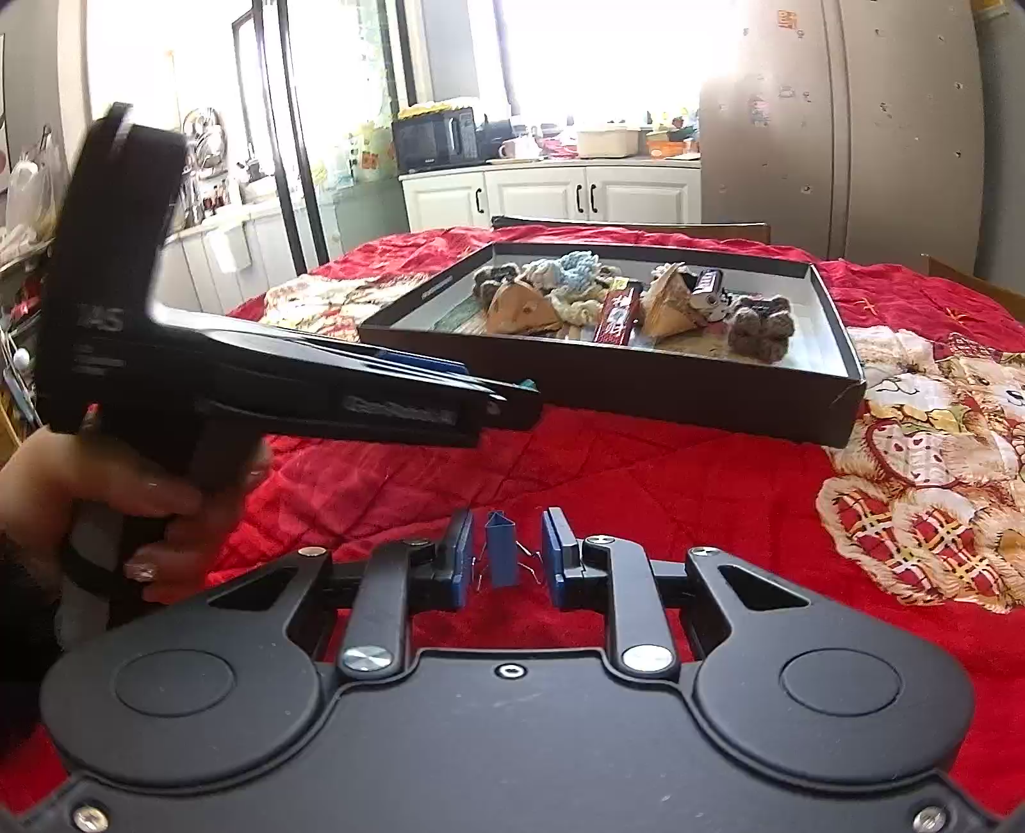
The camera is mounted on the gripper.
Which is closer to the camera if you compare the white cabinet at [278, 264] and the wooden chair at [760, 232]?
wooden chair

